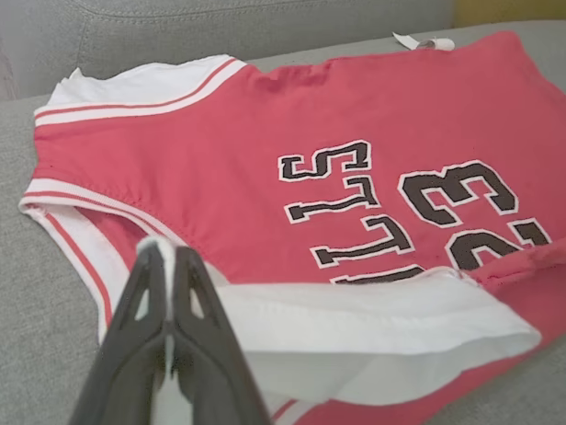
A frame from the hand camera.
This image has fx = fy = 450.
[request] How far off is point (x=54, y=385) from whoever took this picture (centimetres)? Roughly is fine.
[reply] Point (x=54, y=385) lies at roughly 17 centimetres from the camera.
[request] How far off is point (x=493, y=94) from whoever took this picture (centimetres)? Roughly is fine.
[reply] Point (x=493, y=94) lies at roughly 41 centimetres from the camera.
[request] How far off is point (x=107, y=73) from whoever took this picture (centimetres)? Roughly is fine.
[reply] Point (x=107, y=73) lies at roughly 42 centimetres from the camera.
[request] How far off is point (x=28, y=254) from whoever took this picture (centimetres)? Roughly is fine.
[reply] Point (x=28, y=254) lies at roughly 20 centimetres from the camera.
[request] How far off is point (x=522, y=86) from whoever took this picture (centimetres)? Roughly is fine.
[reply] Point (x=522, y=86) lies at roughly 42 centimetres from the camera.
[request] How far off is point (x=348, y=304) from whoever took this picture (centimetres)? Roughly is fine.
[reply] Point (x=348, y=304) lies at roughly 13 centimetres from the camera.
